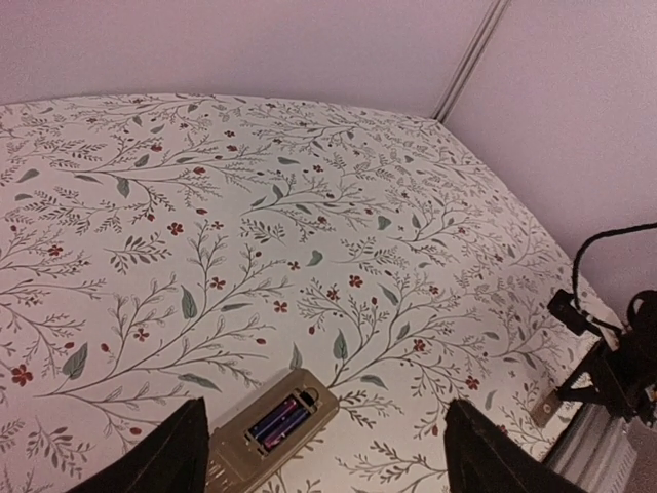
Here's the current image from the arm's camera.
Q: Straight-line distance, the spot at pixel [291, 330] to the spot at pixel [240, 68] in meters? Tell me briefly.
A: Roughly 0.490m in a straight line.
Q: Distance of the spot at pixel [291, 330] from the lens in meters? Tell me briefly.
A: Roughly 0.306m.
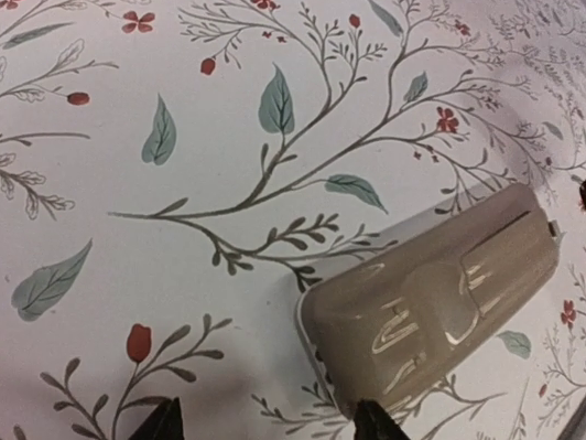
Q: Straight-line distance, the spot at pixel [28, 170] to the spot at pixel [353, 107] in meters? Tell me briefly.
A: Roughly 0.125m in a straight line.
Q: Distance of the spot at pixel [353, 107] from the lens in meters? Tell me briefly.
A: Roughly 0.150m.
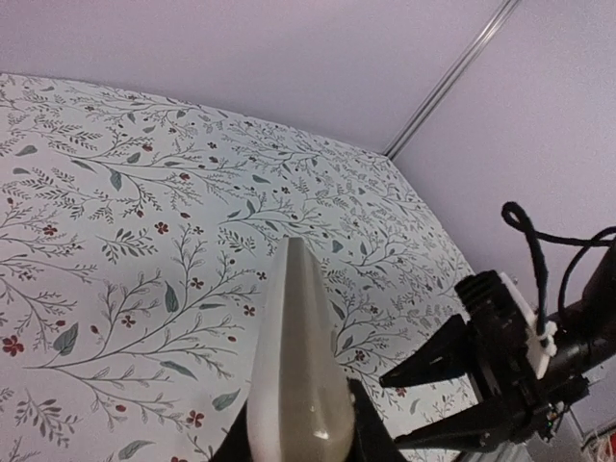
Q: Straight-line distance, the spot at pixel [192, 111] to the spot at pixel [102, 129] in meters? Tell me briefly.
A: Roughly 0.194m in a straight line.
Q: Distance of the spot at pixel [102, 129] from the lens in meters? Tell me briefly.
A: Roughly 0.396m.
